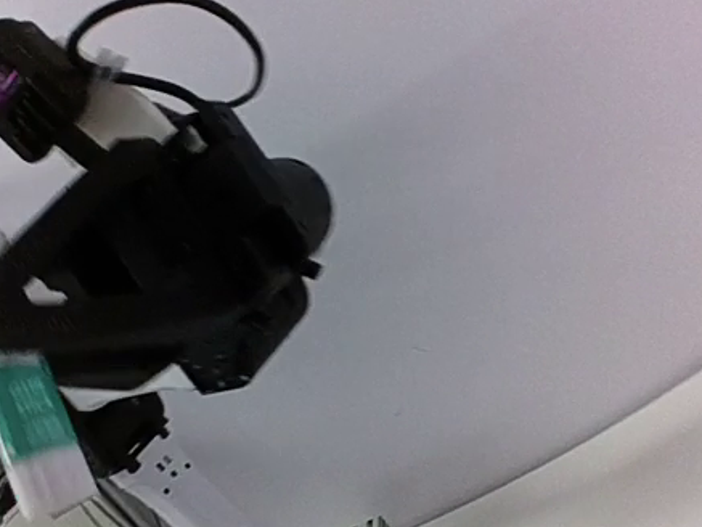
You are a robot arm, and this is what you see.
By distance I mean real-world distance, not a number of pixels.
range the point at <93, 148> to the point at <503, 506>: 63.1 cm.
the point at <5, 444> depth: 10.4 cm.
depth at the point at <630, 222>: 57.8 cm.
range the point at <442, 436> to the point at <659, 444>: 26.9 cm.
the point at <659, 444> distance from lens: 55.2 cm.
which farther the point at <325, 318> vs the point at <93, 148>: The point at <325, 318>.
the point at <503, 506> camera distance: 62.9 cm.
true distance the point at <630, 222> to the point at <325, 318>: 37.1 cm.
